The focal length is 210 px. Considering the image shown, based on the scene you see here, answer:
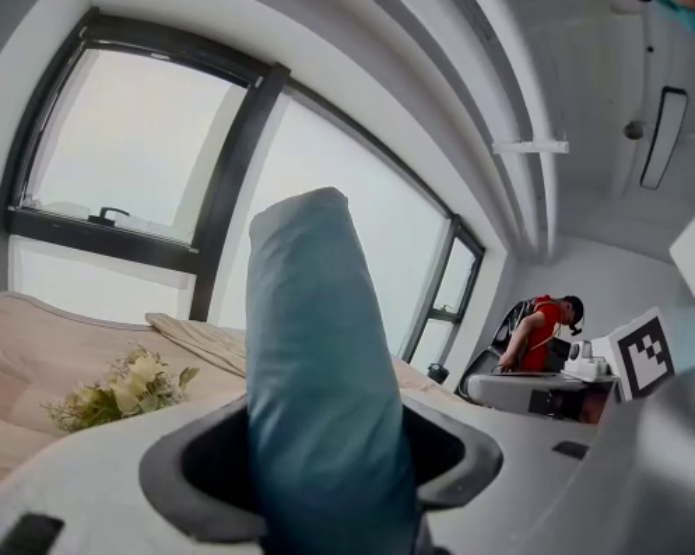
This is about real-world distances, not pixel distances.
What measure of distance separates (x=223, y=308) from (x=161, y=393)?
69.4 centimetres

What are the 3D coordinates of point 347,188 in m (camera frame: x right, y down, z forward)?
(0.006, -0.495, 1.125)

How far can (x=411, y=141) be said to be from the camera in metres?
1.028

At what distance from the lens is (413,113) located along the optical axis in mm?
832

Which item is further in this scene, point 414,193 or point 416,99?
point 414,193

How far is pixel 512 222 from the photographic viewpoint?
1.925 meters

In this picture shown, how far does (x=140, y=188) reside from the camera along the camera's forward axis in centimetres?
55.8

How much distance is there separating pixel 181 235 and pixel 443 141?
1.352 metres

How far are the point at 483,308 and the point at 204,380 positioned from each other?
2646 mm

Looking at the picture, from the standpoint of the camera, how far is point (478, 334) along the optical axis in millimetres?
2195

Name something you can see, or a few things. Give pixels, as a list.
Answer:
- umbrella (323, 408)

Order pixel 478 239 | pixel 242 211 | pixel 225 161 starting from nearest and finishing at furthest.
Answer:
pixel 225 161 < pixel 242 211 < pixel 478 239

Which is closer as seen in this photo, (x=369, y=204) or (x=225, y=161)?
(x=225, y=161)

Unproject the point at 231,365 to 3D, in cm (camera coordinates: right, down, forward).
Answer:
(-26.2, 20.1, 41.3)

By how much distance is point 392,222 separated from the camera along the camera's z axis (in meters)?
1.398

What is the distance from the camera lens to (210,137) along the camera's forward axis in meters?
0.666

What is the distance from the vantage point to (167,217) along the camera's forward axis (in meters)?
0.652

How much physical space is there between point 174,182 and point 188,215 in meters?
0.151
